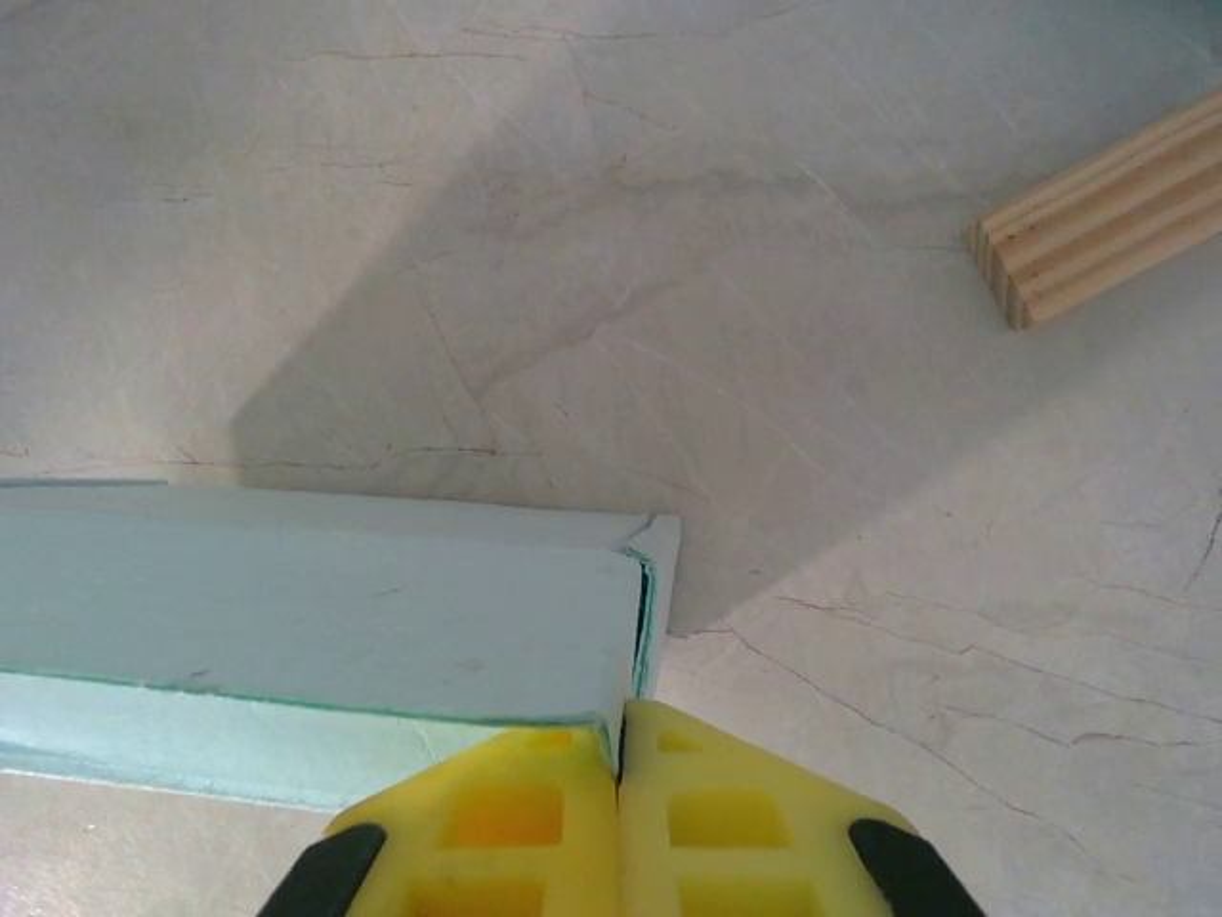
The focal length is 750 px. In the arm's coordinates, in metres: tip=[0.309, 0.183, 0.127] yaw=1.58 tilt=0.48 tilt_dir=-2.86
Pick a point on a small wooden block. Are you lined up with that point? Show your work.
Small wooden block: pixel (1138, 201)
Spot straight below the gripper: (671, 590)
Gap right in the picture: about 0.111 m
Gap up in the picture: about 0.092 m
Picture right, in the arm's axes = (cos(yaw), sin(yaw)) = (cos(1.58), sin(1.58)) = (-0.009, 1.000)
Picture up, in the arm's axes = (-sin(yaw), cos(yaw)) = (-1.000, -0.009)
Move = gap right * picture right + gap up * picture up = 0.111 * (-0.009, 1.000) + 0.092 * (-1.000, -0.009) = (-0.093, 0.110) m
New position = tip + move = (0.309, 0.183) + (-0.093, 0.110) = (0.216, 0.293) m
Distance to move = sqrt((-0.093)^2 + 0.110^2) = 0.144 m
Lined up (within 0.02 m)? 0.144 >= 0.02, so no
